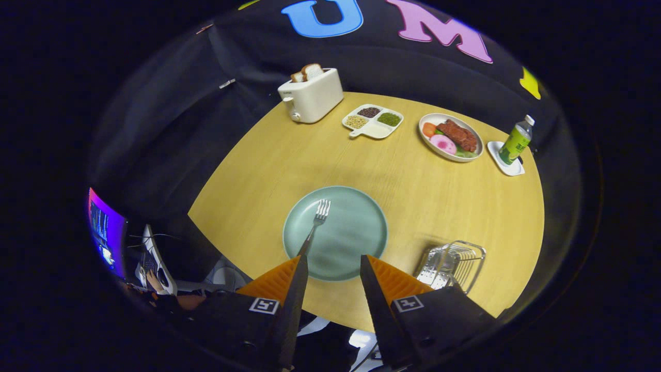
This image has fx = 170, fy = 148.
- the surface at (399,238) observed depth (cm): 29.6
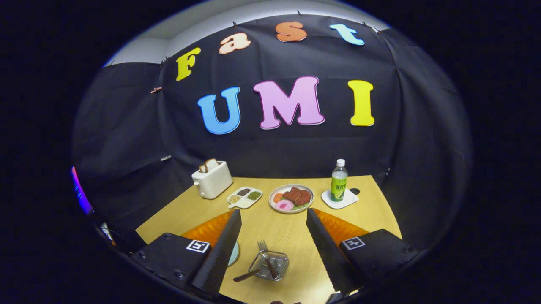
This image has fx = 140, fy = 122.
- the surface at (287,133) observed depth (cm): 73.7
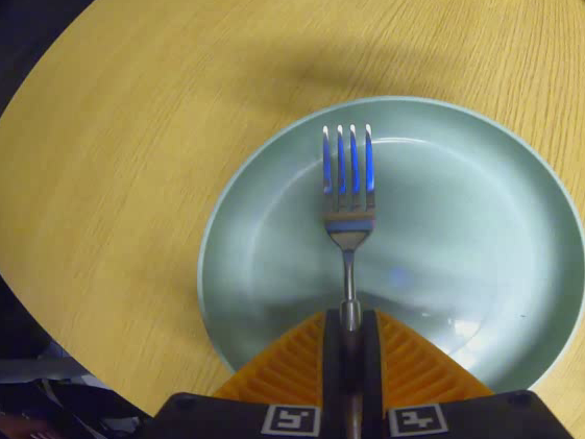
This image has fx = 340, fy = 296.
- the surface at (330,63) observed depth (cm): 22.1
